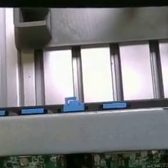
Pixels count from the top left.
<question>How far into the scene is the green motherboard at (x=152, y=167), counting from the camera? I need it in millimetres. Answer in a sentence.</question>
<answer>I'd say 265 mm.</answer>
<question>How far into the scene is the spot at (x=132, y=22), counting from the camera? I need it in millimetres. Answer in a sentence.</question>
<answer>I'd say 303 mm.</answer>
<question>How far into the scene is the spot at (x=97, y=88), counting from the camera? I need it in millimetres. Answer in a sentence.</question>
<answer>I'd say 297 mm.</answer>
<question>How far into the scene is the spot at (x=20, y=17), counting from the camera? I need it in millimetres. Answer in a sentence.</question>
<answer>I'd say 270 mm.</answer>
<question>How far into the scene is the spot at (x=93, y=40), counting from the camera? I need it in millimetres. Answer in a sentence.</question>
<answer>I'd say 300 mm.</answer>
<question>How far into the scene is the spot at (x=130, y=46), counting from the camera? I need it in millimetres. Answer in a sentence.</question>
<answer>I'd say 303 mm.</answer>
